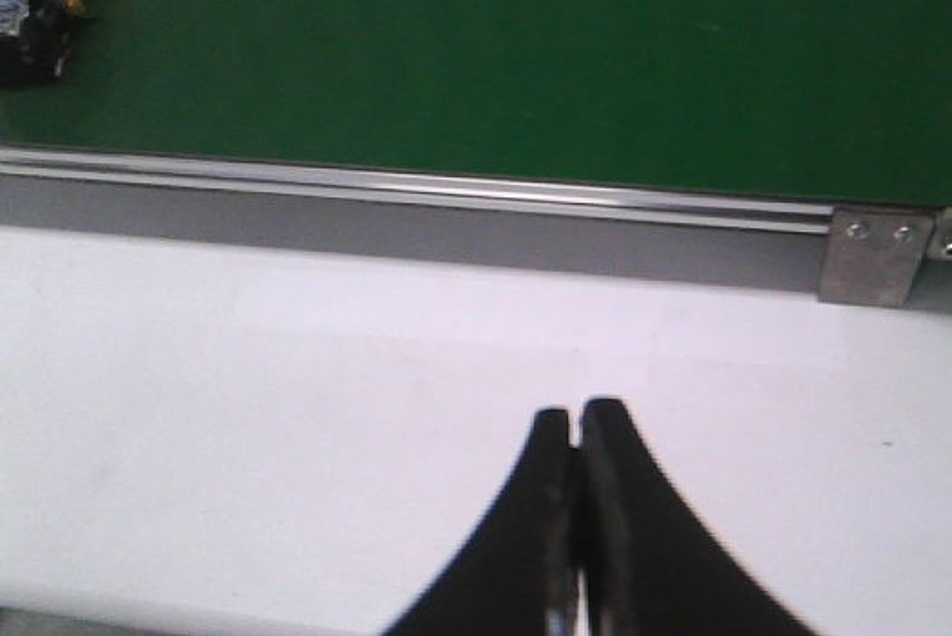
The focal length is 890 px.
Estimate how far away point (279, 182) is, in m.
0.358
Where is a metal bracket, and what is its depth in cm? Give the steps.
Position in the image: (875, 254)
Edges: (825, 252), (922, 260)
Size in pixels = √((922 - 825)² + (260 - 252)²) = 97 px
True size ≈ 3.4 cm
Distance = focal length · true size / size in pixels = 890 · 3.4 / 97 = 31.2 cm
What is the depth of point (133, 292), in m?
0.405
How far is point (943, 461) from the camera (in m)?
0.328
